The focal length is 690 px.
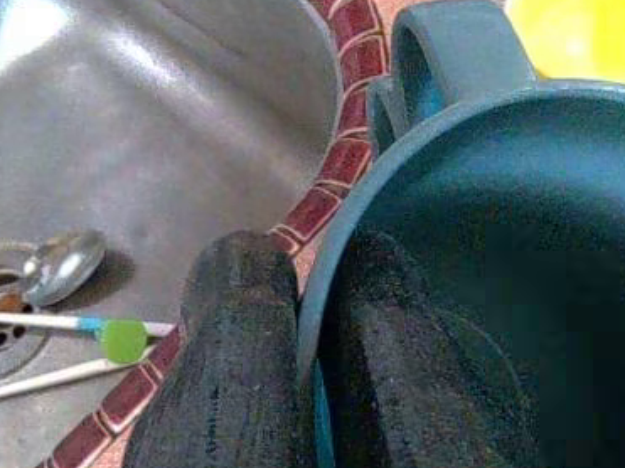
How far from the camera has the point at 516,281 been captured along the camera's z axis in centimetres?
11.7

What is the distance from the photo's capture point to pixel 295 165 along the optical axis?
382 millimetres

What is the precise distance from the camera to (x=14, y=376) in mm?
370

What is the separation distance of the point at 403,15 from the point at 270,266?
44 millimetres

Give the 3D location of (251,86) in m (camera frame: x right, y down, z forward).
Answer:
(-0.032, -0.079, 0.361)

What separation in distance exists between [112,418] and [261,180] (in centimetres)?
22.1

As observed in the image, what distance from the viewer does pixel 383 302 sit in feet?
0.219

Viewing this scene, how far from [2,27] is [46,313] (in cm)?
19.6

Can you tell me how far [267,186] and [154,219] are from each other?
7.2 centimetres

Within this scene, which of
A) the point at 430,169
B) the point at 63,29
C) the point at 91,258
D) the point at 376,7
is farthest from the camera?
the point at 63,29

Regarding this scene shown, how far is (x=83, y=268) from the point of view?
1.224 feet

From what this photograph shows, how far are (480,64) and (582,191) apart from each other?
2.5 cm

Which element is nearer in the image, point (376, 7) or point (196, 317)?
point (196, 317)

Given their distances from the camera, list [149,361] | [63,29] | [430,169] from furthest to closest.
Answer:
1. [63,29]
2. [149,361]
3. [430,169]

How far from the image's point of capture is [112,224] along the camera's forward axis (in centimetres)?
40.2

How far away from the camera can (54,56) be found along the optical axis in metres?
0.445

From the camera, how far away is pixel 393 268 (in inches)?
2.89

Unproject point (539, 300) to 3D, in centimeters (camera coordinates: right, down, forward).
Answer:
(3.8, 1.1, 11.7)

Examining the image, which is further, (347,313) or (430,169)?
(430,169)

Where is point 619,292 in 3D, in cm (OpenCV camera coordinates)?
(4.6, 0.9, 10.7)

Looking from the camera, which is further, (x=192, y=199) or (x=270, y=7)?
(x=192, y=199)

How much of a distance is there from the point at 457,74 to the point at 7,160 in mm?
407

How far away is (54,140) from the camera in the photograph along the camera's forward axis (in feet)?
1.407
